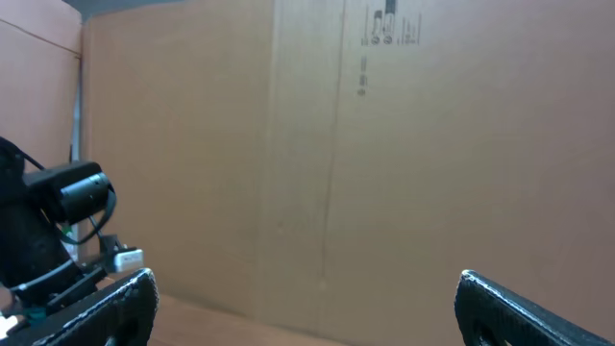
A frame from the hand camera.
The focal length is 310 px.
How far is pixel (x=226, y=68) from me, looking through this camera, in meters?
Estimated at 0.724 meters.
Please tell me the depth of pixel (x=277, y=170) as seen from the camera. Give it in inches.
It's 26.9 inches away.
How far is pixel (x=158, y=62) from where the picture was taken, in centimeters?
Roughly 80.4 centimeters.
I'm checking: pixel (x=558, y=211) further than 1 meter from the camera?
no
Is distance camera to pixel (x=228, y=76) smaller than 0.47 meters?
no
